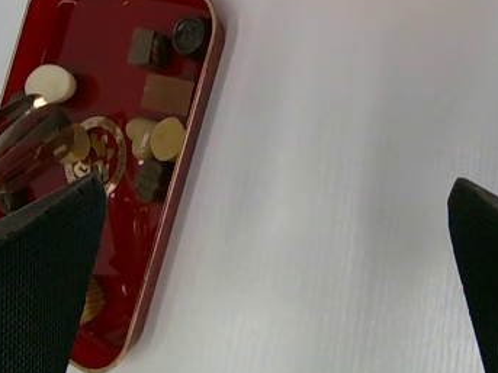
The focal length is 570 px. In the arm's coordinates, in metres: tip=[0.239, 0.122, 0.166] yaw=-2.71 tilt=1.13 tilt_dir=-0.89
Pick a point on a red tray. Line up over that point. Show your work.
Red tray: at (84, 15)
Going straight down, the gripper lands at: (418, 212)
Gap right in the image ~ -0.229 m
Gap up in the image ~ 0.139 m
Image right, in the arm's axes = (cos(yaw), sin(yaw)) = (cos(-2.71), sin(-2.71)) = (-0.908, -0.418)
Image up, in the arm's axes = (-sin(yaw), cos(yaw)) = (0.418, -0.908)
Move = gap right * image right + gap up * image up = -0.229 * (-0.908, -0.418) + 0.139 * (0.418, -0.908) = (0.266, -0.030) m
Goal = tip + move = (0.239, 0.122) + (0.266, -0.030) = (0.505, 0.092) m
Distance to move = sqrt(0.266**2 + (-0.030)**2) = 0.268 m
Lined up before moving (within 0.02 m)? 0.268 >= 0.02, so no
